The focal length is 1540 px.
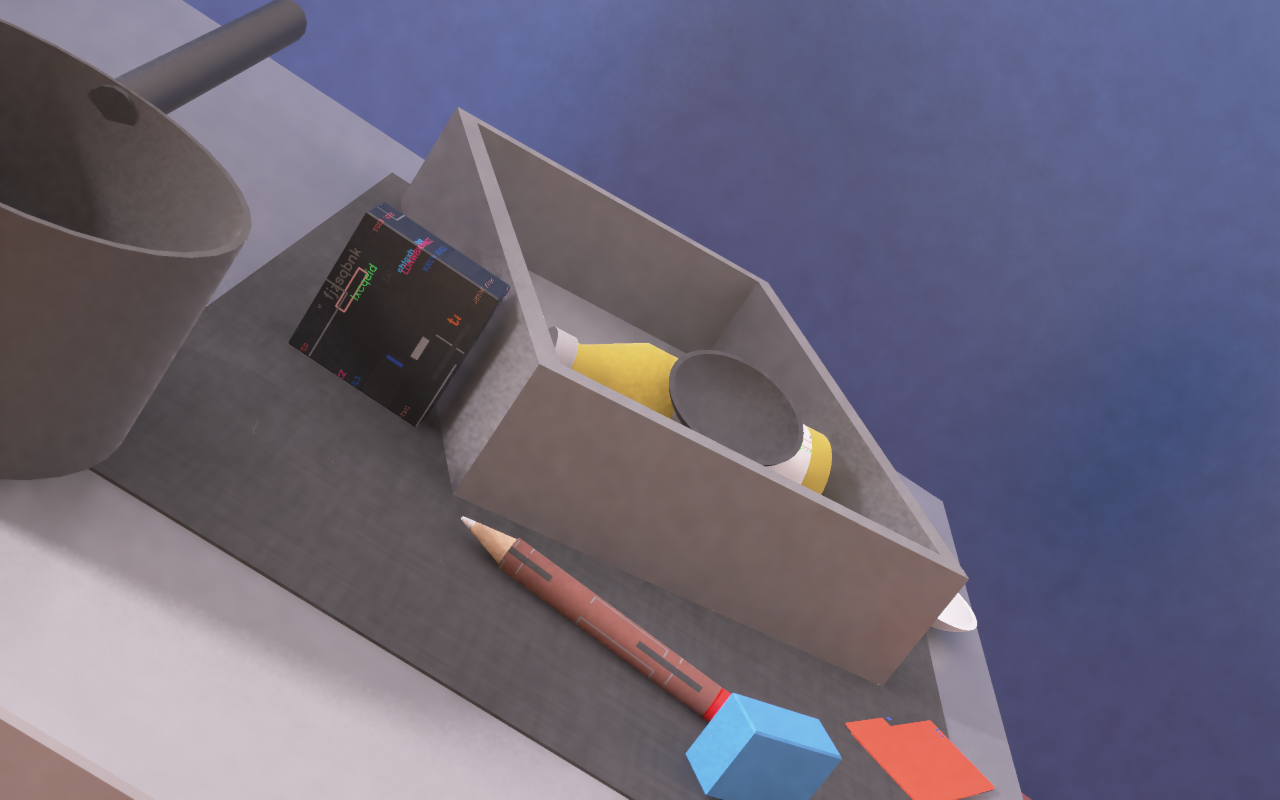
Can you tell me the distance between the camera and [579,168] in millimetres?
3193

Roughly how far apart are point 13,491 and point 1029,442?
2.870 meters

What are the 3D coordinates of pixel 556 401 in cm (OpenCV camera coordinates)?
(-3.7, 0.1, 68.7)

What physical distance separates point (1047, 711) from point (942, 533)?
2386 mm

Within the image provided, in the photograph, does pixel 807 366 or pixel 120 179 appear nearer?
pixel 120 179

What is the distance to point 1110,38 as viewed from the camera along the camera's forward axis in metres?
2.968

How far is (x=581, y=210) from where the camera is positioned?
41.01 inches

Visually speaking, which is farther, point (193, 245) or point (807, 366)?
point (807, 366)

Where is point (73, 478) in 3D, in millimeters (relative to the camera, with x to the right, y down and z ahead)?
(-198, 27, 537)

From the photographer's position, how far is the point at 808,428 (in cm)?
88.7

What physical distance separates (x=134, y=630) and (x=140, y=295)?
10.7cm

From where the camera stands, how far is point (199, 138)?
2.969 ft

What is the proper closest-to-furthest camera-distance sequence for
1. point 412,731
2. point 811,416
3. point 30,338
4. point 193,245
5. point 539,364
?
point 30,338 < point 412,731 < point 193,245 < point 539,364 < point 811,416

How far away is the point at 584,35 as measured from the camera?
3.121 meters

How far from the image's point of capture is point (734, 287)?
109.2 centimetres

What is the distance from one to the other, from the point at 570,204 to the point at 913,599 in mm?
394

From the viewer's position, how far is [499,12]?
3.136 metres
